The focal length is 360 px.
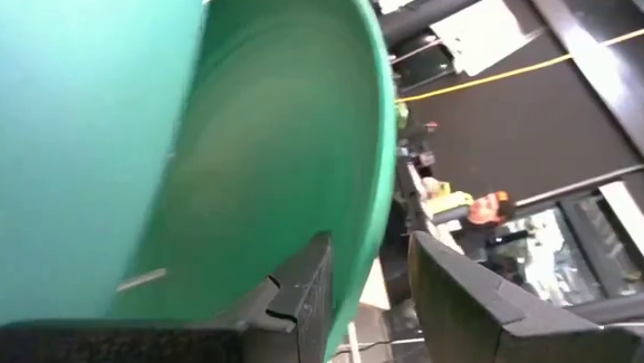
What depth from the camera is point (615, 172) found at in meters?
2.624

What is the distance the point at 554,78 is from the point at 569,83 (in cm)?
12.2

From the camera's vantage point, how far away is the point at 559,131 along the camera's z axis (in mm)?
2856

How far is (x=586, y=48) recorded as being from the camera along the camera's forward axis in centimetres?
291.9

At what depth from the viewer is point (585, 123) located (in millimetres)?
2793

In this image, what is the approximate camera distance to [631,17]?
2.817 meters

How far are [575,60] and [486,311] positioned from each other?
3.681m

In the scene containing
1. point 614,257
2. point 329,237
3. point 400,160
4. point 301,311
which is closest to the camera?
point 301,311

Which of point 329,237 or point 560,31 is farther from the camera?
point 560,31

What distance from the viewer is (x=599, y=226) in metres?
2.647

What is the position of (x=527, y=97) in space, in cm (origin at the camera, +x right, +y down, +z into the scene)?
(174.7, -71.3, 301.7)

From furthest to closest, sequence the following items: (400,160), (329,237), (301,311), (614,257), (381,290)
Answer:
(614,257)
(400,160)
(381,290)
(329,237)
(301,311)

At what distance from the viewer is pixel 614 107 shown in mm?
2724

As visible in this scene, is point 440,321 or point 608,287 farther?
point 608,287

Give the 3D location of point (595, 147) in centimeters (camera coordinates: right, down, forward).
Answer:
(211.9, -26.0, 272.6)

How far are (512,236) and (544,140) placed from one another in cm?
82.3

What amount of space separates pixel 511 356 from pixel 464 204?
1994 millimetres

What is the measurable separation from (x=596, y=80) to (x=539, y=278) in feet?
5.407

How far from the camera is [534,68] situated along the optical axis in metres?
3.054

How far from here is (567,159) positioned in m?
2.788

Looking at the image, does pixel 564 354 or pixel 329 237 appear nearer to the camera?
pixel 564 354

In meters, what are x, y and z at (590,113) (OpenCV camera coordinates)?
(2.134, -0.541, 2.791)

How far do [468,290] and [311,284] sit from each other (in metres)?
0.029
